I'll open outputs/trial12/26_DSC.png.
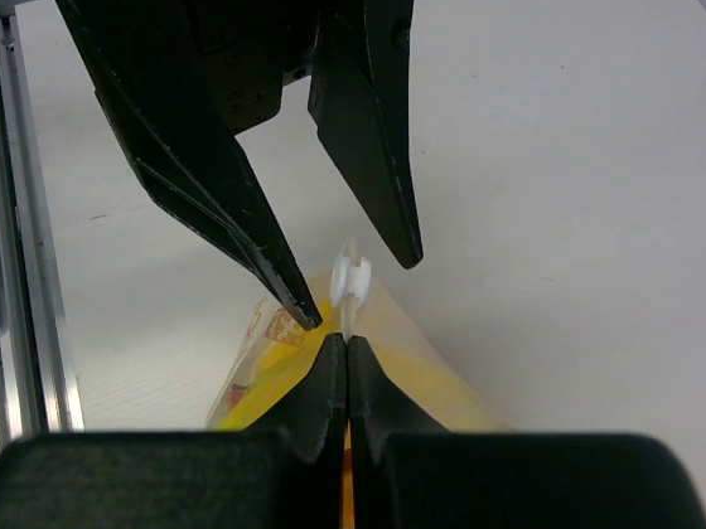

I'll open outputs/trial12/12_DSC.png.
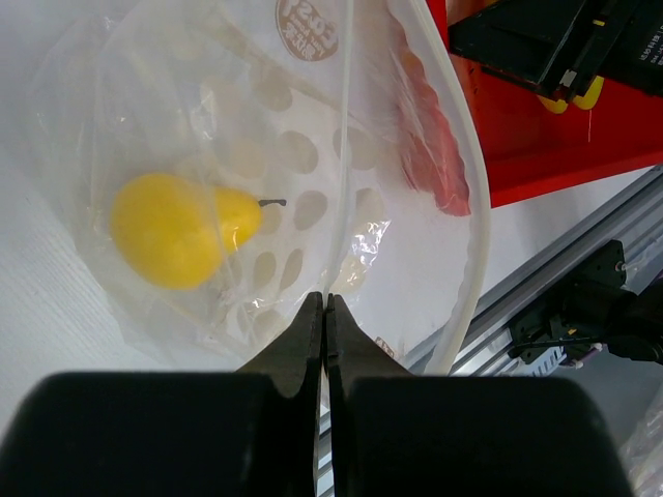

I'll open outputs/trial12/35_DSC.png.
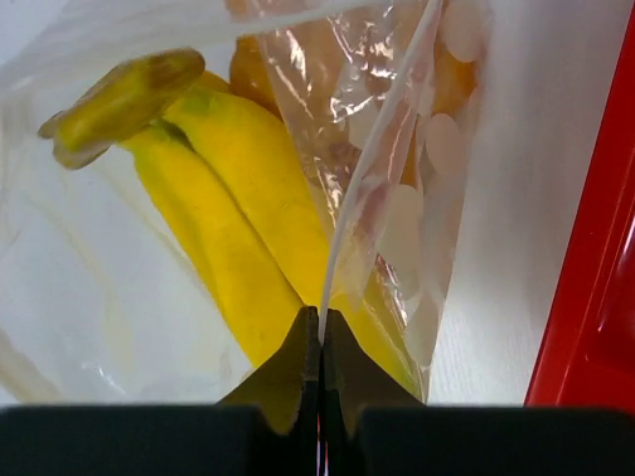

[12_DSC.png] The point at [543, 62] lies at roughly 9.9 inches from the camera.
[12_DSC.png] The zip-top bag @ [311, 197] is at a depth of 13.5 inches.
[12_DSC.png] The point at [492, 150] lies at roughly 16.1 inches from the camera.
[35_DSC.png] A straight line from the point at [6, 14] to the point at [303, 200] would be 17.0 inches long.
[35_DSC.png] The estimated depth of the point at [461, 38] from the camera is 9.5 inches.
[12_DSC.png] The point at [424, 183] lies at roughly 14.5 inches from the camera.
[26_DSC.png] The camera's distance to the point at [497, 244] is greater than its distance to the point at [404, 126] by 10.9 inches.
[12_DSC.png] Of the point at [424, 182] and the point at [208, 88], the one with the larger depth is the point at [424, 182].
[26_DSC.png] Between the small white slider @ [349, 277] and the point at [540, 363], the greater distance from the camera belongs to the point at [540, 363].
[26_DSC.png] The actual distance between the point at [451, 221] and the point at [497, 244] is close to 1.8 inches.
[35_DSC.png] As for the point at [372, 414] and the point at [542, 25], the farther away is the point at [542, 25].
